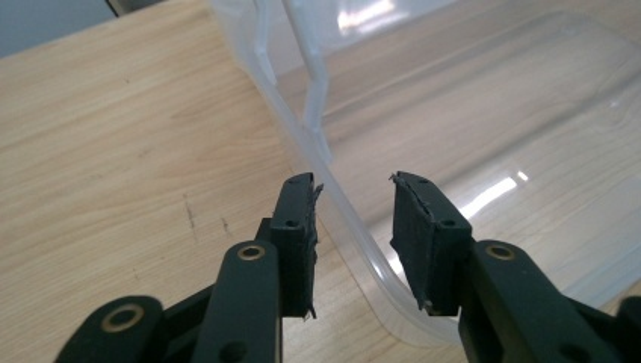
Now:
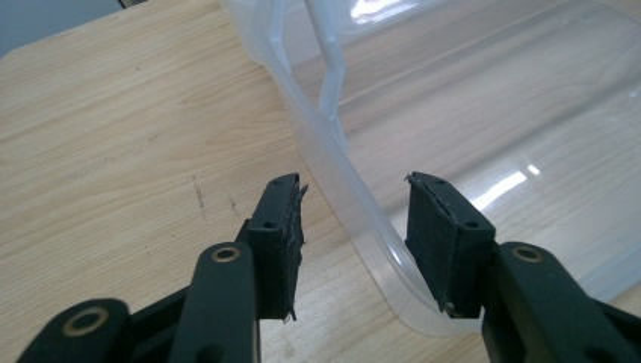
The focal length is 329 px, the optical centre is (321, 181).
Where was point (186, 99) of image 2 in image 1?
[177, 113]
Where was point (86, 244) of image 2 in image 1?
[71, 267]
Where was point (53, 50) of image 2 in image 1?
[39, 61]
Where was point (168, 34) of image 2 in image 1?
[159, 45]
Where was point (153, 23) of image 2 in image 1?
[143, 34]
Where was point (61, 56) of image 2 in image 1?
[47, 68]
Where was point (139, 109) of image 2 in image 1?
[129, 124]
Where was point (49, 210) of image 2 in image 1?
[32, 231]
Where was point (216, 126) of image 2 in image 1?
[208, 142]
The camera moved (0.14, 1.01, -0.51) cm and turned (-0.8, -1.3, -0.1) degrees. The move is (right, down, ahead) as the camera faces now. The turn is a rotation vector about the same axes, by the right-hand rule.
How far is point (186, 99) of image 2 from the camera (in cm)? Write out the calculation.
Match in image 1: (177, 113)
Lens distortion: small
With the camera's turn undone = (177, 113) rotated by (0.8, 1.3, 0.1) degrees = (186, 109)
Disparity in y = 109 - 99 = 10 px
Pixels from centre = 109 - 181 = -72 px
Depth = (focal length · move down - pixels from centre · move ahead) / disparity = (329 · 1.01 - (-72) · (-0.51)) / 10 = (332.29 - 36.72) / 10 = 295.57 / 10 = 29.6 cm
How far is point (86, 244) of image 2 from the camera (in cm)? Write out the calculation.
Match in image 1: (71, 267)
Lens distortion: small
With the camera's turn undone = (71, 267) rotated by (0.8, 1.3, 0.1) degrees = (83, 260)
Disparity in y = 260 - 244 = 16 px
Pixels from centre = 260 - 181 = 79 px
Depth = (focal length · move down - pixels from centre · move ahead) / disparity = (329 · 1.01 - 79 · (-0.51)) / 16 = (332.29 - (-40.29)) / 16 = 372.58 / 16 = 23.3 cm
